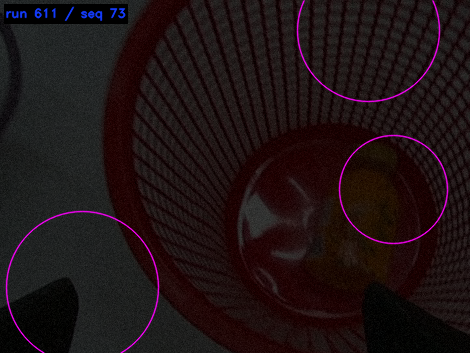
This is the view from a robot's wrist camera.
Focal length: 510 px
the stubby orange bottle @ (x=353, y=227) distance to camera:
0.369 m
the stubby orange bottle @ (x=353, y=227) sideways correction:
right by 0.087 m
